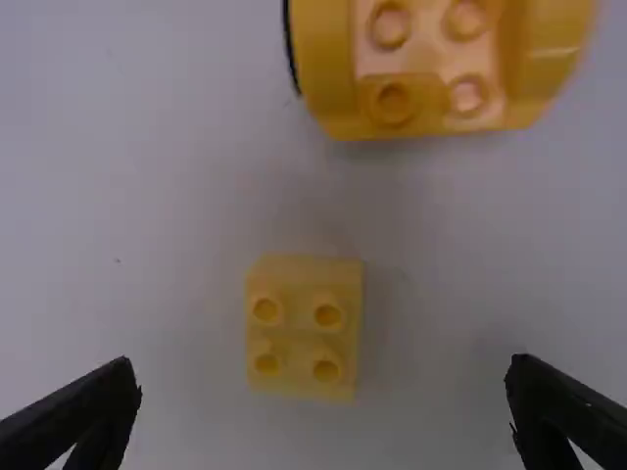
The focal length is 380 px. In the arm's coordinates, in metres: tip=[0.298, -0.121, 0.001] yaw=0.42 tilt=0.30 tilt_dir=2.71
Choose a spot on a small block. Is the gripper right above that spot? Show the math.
Small block: at (296, 338)
Spot straight below the gripper: (330, 359)
Gap right in the image ~ -0.009 m
Gap up in the image ~ 0.005 m
Image right, in the arm's axes = (cos(yaw), sin(yaw)) = (cos(0.42), sin(0.42)) = (0.913, 0.408)
Image up, in the arm's axes = (-sin(yaw), cos(yaw)) = (-0.408, 0.913)
Move = gap right * image right + gap up * image up = -0.009 * (0.913, 0.408) + 0.005 * (-0.408, 0.913) = (-0.010, 0.001) m
New position = tip + move = (0.298, -0.121) + (-0.010, 0.001) = (0.288, -0.120) m
Length of the move = sqrt((-0.010)**2 + 0.001**2) = 0.010 m
Lined up (within 0.02 m)? 0.010 < 0.02, so yes
